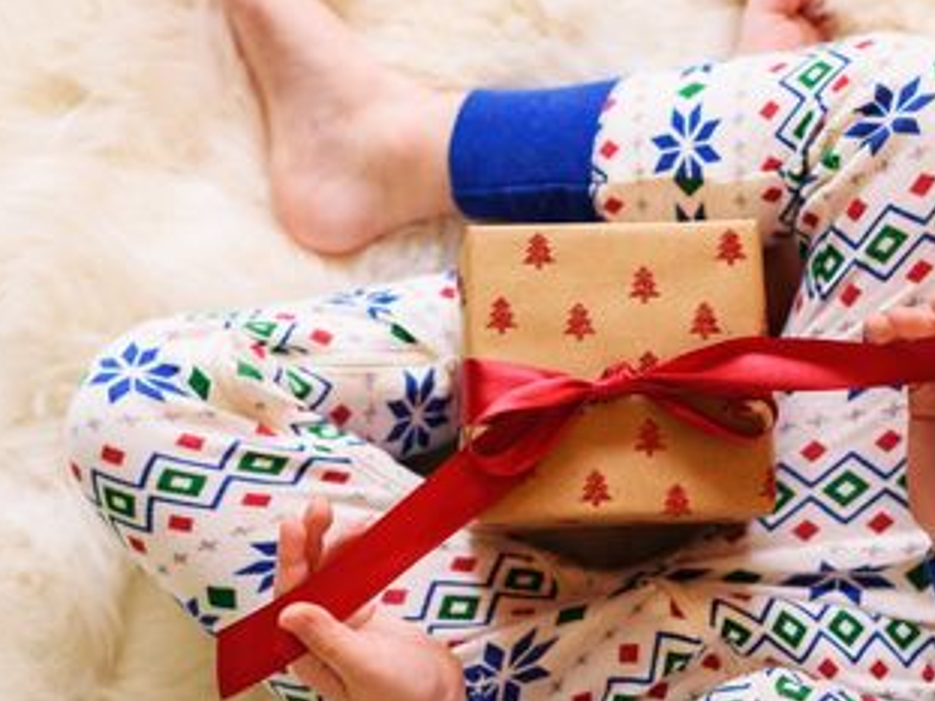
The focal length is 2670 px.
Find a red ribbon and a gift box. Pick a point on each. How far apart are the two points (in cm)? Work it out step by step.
Red ribbon: pixel (665, 383), depth: about 106.2 cm
Gift box: pixel (632, 329), depth: about 107.9 cm
Offset in the image plane: about 2.5 cm
Depth offset = 107.9 - 106.2 = 1.7 cm
Total distance = sqrt(offset in the image plane^2 + depth offset^2) = sqrt(2.5^2 + 1.7^2) = 3.0 cm
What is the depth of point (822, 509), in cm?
112.5
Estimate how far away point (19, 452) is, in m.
1.184
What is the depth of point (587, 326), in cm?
107.9
